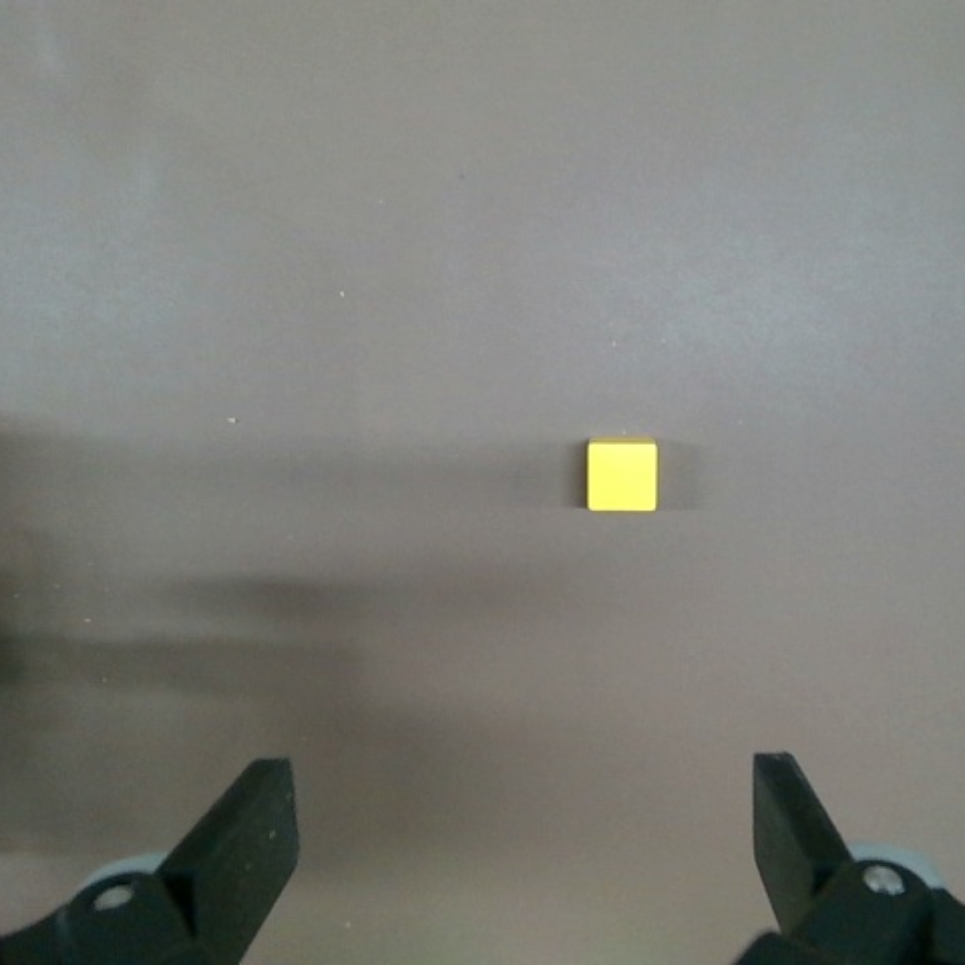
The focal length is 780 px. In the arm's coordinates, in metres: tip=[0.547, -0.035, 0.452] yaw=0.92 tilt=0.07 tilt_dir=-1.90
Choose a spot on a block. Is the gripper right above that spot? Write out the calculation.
Block: at (622, 463)
Going straight down, the gripper lands at: (591, 489)
Error right in the image ≈ 0.022 m
Error up in the image ≈ 0.018 m
Image right, in the arm's axes = (cos(yaw), sin(yaw)) = (cos(0.92), sin(0.92)) = (0.606, 0.796)
Image up, in the arm's axes = (-sin(yaw), cos(yaw)) = (-0.796, 0.606)
Move = error right * image right + error up * image up = 0.022 * (0.606, 0.796) + 0.018 * (-0.796, 0.606) = (-0.001, 0.028) m
New position = tip + move = (0.547, -0.035) + (-0.001, 0.028) = (0.546, -0.007) m
Length of the move = sqrt((-0.001)^2 + 0.028^2) = 0.028 m
Lined up (within 0.02 m)? 0.028 >= 0.02, so no
